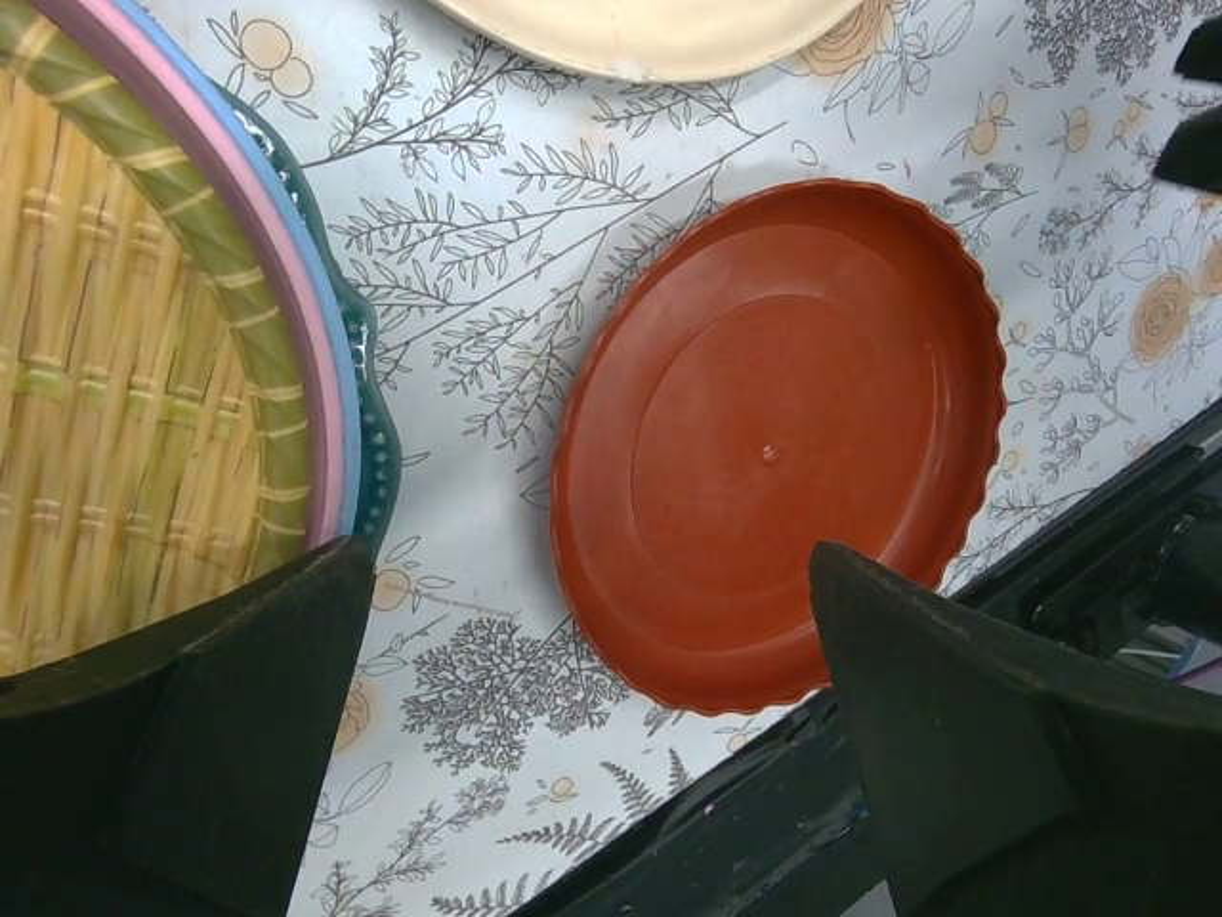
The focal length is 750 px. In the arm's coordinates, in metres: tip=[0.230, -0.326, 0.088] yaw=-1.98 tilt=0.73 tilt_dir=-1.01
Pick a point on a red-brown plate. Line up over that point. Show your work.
Red-brown plate: pixel (787, 390)
Going straight down, the gripper lands at: (478, 463)
Gap right in the image ≈ 0.105 m
Gap up in the image ≈ 0.013 m
Image right, in the arm's axes = (cos(yaw), sin(yaw)) = (cos(-1.98), sin(-1.98)) = (-0.398, -0.917)
Image up, in the arm's axes = (-sin(yaw), cos(yaw)) = (0.917, -0.398)
Move = gap right × image right + gap up × image up = 0.105 × (-0.398, -0.917) + 0.013 × (0.917, -0.398) = (-0.030, -0.101) m
Goal = tip + move = (0.230, -0.326) + (-0.030, -0.101) = (0.200, -0.427) m
Distance to move = √((-0.030)² + (-0.101)²) = 0.105 m
Lined up to begin with (within 0.02 m)? 0.105 ≥ 0.02, so no
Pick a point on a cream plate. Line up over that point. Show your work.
Cream plate: pixel (631, 39)
Going straight down, the gripper lands at: (478, 463)
Gap right in the image ≈ 0.038 m
Gap up in the image ≈ 0.107 m
Image right, in the arm's axes = (cos(yaw), sin(yaw)) = (cos(-1.98), sin(-1.98)) = (-0.398, -0.917)
Image up, in the arm's axes = (-sin(yaw), cos(yaw)) = (0.917, -0.398)
Move = gap right × image right + gap up × image up = 0.038 × (-0.398, -0.917) + 0.107 × (0.917, -0.398) = (0.083, -0.077) m
Goal = tip + move = (0.230, -0.326) + (0.083, -0.077) = (0.313, -0.403) m
Distance to move = √(0.083² + (-0.077)²) = 0.113 m
Lined up to begin with (within 0.02 m)? 0.113 ≥ 0.02, so no
